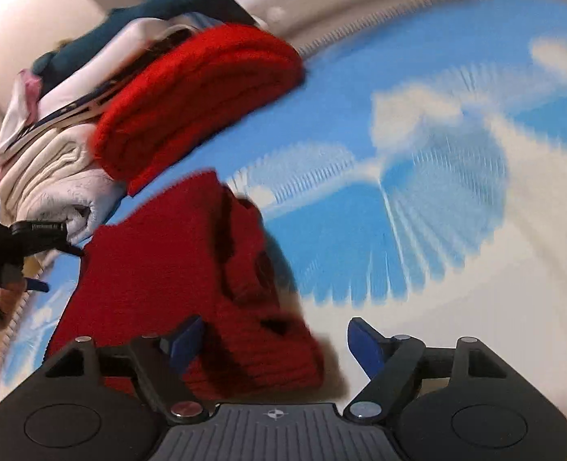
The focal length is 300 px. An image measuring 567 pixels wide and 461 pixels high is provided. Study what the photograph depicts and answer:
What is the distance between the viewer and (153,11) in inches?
25.10

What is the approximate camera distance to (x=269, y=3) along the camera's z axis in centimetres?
92.9

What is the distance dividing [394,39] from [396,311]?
720 millimetres

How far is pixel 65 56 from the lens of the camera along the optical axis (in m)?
0.68

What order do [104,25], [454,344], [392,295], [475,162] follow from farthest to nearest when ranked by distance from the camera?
[104,25], [475,162], [392,295], [454,344]

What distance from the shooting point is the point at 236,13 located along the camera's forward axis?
2.243 ft

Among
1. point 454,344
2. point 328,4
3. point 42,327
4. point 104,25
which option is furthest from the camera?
point 328,4

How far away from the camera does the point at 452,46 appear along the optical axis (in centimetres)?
43.7

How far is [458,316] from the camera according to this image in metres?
0.15

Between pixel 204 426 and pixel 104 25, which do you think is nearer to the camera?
pixel 204 426

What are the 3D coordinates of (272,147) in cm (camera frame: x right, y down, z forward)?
(-1.7, -13.2, 47.4)

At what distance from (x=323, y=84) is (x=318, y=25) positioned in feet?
1.82

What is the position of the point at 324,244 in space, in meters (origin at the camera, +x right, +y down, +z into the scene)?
(0.035, 0.011, 0.257)

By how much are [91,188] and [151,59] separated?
38.5 cm

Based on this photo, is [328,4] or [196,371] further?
[328,4]

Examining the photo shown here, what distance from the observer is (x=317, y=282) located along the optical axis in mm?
231

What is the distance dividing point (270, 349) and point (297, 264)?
0.362ft

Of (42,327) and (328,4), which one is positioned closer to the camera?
(42,327)

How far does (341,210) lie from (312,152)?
0.467 feet

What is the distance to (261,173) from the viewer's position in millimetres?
427

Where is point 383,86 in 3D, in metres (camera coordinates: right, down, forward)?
(0.163, -0.237, 0.438)

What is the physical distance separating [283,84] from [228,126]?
0.17m

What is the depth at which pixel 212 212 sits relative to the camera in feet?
0.79
